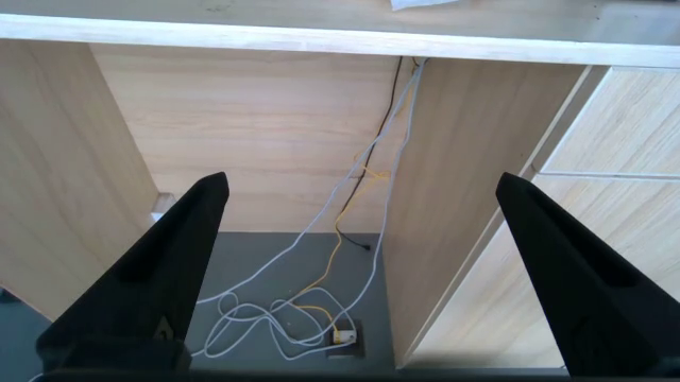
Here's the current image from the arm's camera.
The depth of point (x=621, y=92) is 0.290 meters.
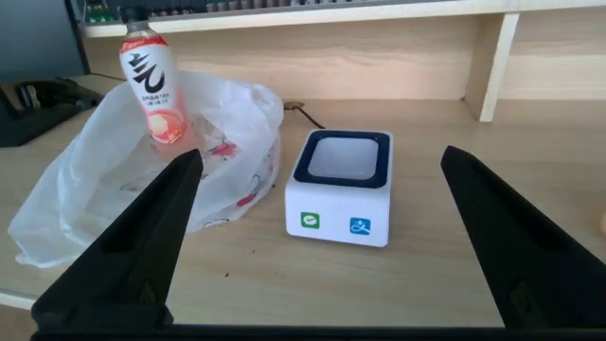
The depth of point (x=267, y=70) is 0.645 meters.
